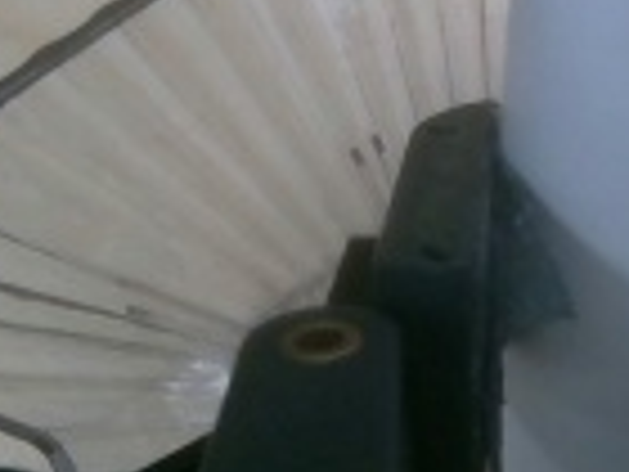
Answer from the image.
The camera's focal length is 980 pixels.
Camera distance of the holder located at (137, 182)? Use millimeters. 201 millimeters
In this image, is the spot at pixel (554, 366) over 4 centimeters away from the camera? yep
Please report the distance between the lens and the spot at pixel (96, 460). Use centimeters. 19.3 centimeters
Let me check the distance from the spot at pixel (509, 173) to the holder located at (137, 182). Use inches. 4.9 inches
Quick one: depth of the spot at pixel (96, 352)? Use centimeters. 19.6 centimeters
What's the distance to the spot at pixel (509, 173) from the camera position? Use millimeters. 88 millimeters
